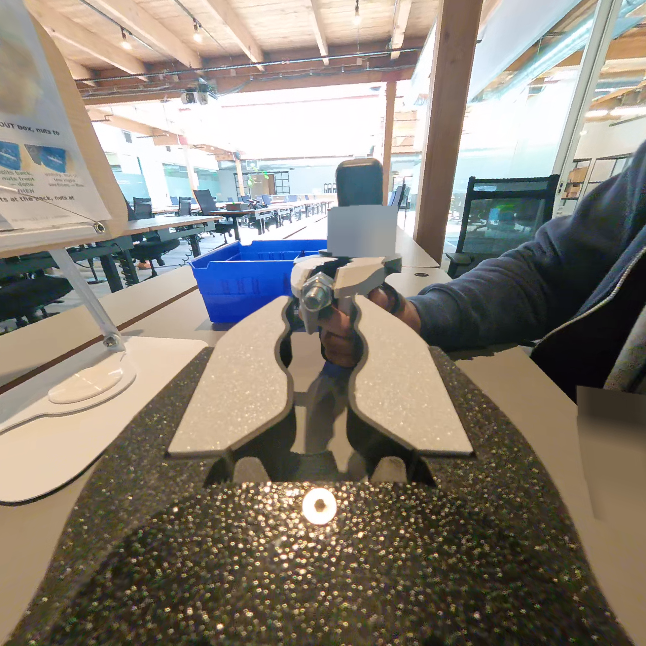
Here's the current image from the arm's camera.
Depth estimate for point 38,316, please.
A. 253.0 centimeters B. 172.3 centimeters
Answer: B
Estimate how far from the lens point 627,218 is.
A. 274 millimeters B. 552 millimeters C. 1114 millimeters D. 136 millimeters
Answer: A
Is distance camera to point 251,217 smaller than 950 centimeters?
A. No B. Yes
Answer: B
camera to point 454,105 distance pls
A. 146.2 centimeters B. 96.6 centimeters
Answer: A
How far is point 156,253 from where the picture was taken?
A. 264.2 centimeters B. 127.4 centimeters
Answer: A
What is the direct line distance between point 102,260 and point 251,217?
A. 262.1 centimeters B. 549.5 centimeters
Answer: A
